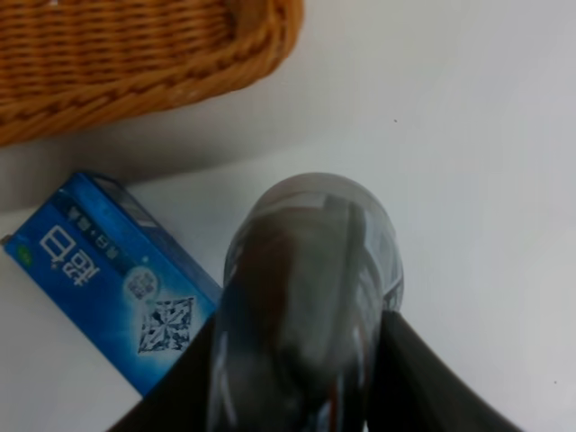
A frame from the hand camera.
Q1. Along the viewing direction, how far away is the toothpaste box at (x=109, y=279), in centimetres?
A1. ~26.4 cm.

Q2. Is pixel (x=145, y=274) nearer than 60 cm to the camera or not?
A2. Yes.

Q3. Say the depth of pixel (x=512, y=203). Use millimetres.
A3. ~285 mm.

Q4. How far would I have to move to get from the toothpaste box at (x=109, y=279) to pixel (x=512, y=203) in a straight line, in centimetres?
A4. ~20.8 cm.

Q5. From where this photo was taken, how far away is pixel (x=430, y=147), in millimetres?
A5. ~291 mm.

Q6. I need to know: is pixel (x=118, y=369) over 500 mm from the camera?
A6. No.

